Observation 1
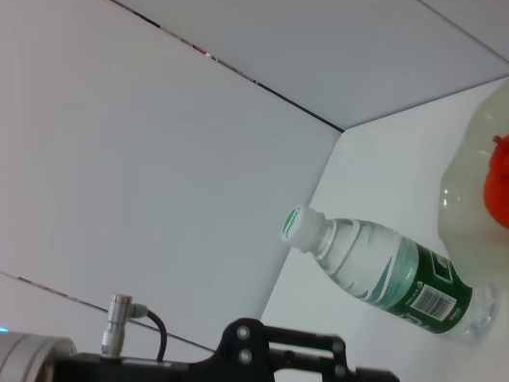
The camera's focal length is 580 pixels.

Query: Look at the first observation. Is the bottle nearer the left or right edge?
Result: right
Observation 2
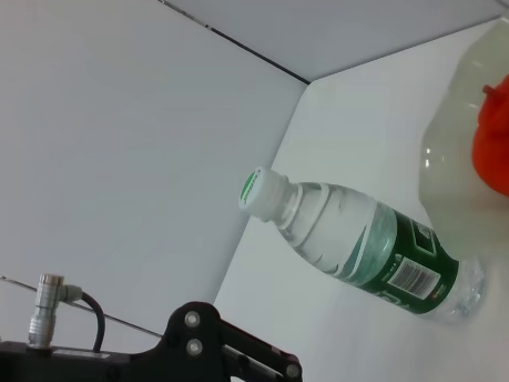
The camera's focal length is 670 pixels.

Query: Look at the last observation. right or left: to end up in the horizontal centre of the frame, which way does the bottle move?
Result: left
